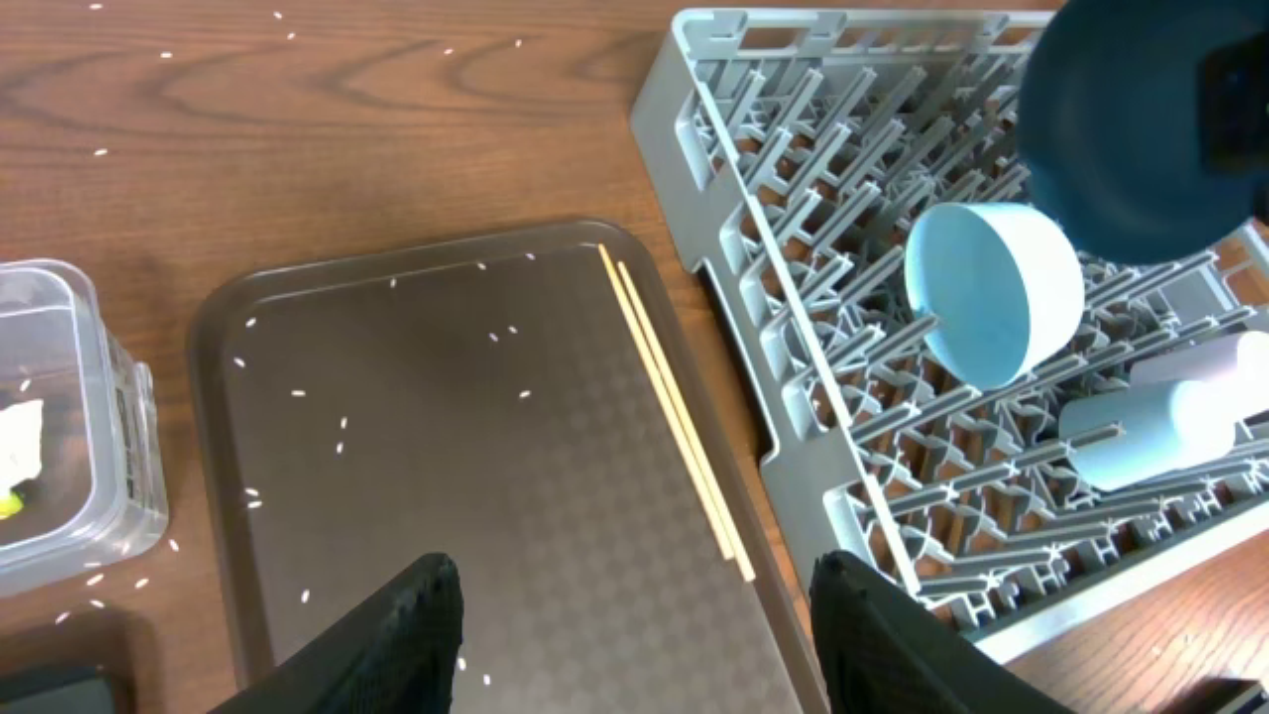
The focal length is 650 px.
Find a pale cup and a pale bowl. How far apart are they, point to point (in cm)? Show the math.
Pale cup: pixel (1158, 427), depth ≈ 44.7 cm
Pale bowl: pixel (992, 288), depth ≈ 36.9 cm
Difference in the image plane ≈ 18.4 cm
Depth difference = 44.7 - 36.9 = 7.8 cm
Distance = √(difference in the image plane² + depth difference²) = √(18.4² + 7.8²) = 20.0 cm
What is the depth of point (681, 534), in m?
0.417
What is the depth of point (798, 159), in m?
0.561
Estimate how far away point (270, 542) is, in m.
0.351
